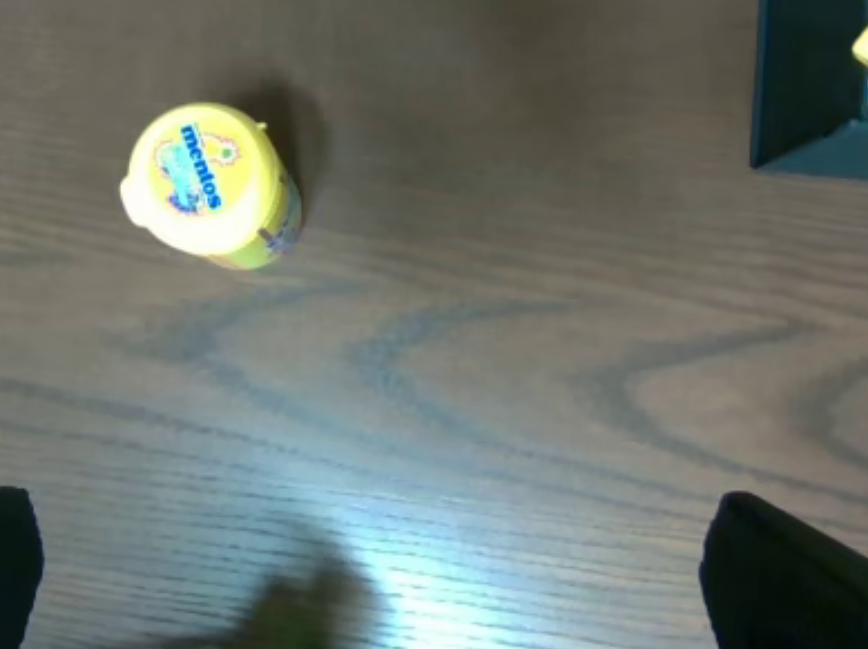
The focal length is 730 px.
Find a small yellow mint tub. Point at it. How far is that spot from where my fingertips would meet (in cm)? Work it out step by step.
Where the fingertips would meet: at (357, 529), depth: about 9.5 cm
Small yellow mint tub: at (208, 186), depth: about 26.2 cm
Forward = object depth - fingertip depth = 26.2 - 9.5 = 16.7 cm
Right of the fingertips: about -5.5 cm
Down from the fingertips: about -6.5 cm
Distance = sqrt(forward^2 + right^2 + down^2) = sqrt(16.7^2 + (-5.5)^2 + (-6.5)^2) = 18.7 cm
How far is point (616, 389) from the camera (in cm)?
33.9
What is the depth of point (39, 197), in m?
0.359
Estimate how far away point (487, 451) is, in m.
0.339
